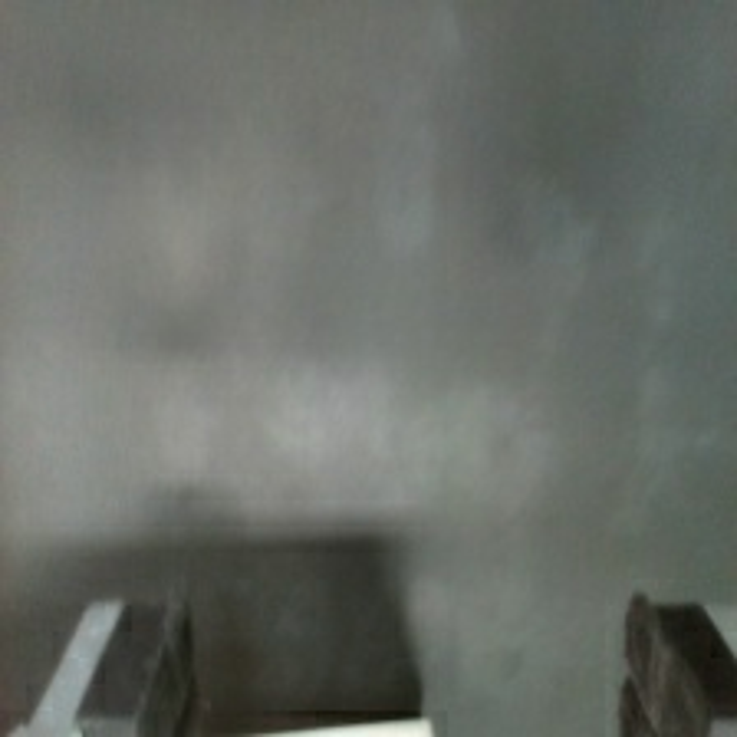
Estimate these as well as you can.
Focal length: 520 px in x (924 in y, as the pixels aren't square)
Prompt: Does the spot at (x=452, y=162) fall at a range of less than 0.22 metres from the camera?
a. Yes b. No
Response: a

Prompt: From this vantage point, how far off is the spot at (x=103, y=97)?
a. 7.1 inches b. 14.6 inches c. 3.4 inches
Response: c

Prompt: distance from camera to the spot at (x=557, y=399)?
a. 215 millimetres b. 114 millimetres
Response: b

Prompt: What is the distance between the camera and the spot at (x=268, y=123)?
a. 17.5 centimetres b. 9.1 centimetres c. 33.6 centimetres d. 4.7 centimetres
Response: b

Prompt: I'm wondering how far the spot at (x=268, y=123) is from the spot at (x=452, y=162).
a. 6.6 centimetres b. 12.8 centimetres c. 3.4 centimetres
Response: c

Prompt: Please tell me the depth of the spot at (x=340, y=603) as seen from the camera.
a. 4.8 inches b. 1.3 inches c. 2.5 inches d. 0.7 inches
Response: a

